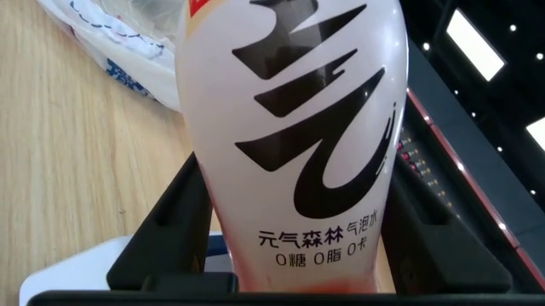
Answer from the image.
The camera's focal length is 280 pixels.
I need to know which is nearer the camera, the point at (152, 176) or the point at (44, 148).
The point at (44, 148)
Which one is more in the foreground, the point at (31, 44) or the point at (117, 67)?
The point at (31, 44)
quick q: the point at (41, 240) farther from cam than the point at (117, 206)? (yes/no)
No
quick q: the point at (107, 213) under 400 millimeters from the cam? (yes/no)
Yes
